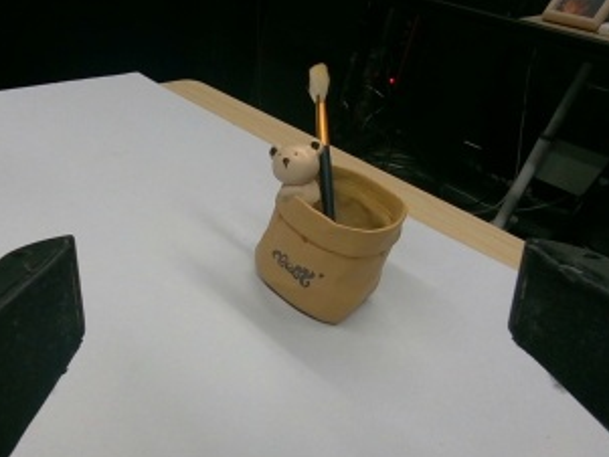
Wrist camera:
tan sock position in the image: not visible
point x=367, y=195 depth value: 296 mm
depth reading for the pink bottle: not visible
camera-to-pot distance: 254 mm
